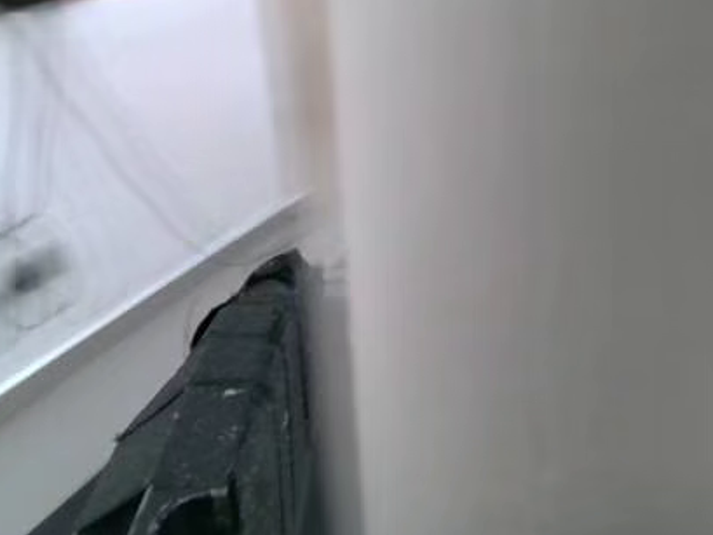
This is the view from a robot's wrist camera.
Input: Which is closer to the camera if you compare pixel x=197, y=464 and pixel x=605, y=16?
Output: pixel x=605, y=16
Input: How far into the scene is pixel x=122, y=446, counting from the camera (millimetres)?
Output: 68mm
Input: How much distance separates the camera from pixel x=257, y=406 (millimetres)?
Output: 71mm
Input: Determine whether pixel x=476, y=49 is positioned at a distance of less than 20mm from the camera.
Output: no
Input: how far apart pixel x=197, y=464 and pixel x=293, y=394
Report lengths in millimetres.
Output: 16mm
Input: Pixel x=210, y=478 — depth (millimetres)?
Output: 65mm
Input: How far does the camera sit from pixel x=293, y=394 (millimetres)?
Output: 80mm
